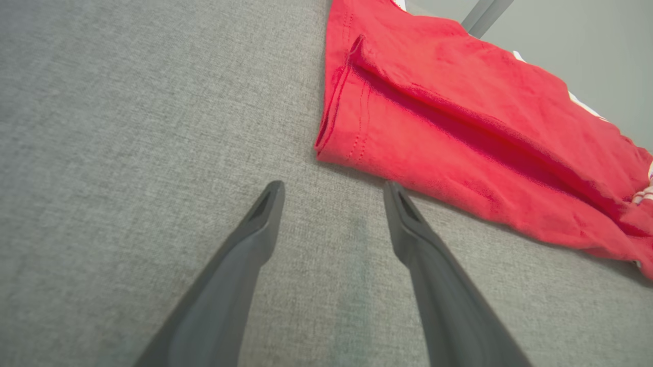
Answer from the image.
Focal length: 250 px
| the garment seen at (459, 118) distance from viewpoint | 15.5 centimeters |
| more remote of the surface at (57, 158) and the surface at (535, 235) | The surface at (535, 235) |
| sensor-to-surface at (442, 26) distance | 23.8 centimeters |
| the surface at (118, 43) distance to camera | 12.0 centimeters |
